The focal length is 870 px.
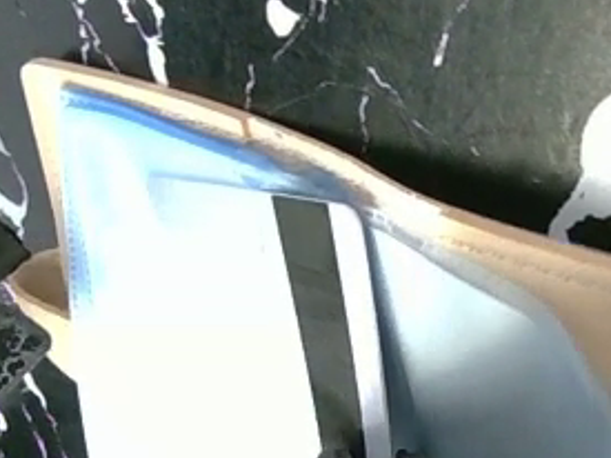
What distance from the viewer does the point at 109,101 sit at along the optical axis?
165mm

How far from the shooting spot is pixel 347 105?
13.2cm

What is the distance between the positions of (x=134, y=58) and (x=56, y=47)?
0.02 meters

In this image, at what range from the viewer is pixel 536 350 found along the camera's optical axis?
0.383ft

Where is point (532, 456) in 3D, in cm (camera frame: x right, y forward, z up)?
(3.3, 12.2, -3.3)

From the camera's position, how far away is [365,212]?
0.426 ft

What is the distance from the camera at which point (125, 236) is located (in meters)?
0.17

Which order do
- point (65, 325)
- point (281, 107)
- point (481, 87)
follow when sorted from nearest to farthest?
point (481, 87) → point (281, 107) → point (65, 325)

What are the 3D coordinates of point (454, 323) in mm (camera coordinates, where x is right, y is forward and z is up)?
(22, 124, -14)

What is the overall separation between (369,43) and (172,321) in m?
0.07

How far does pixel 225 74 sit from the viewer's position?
14.8 cm

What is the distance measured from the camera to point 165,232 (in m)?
0.16

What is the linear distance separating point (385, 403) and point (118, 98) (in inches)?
2.93

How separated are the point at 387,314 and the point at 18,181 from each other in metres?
0.11

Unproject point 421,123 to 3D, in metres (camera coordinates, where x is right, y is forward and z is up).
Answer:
(0.016, 0.124, 0.014)

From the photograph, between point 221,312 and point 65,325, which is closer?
point 221,312

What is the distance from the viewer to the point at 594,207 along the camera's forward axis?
0.360ft

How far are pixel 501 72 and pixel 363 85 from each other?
0.076 feet

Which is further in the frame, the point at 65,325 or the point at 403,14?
the point at 65,325

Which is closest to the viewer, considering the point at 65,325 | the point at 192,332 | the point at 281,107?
the point at 281,107

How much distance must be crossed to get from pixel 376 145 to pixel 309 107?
0.043 ft

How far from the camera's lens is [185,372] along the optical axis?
6.72 inches
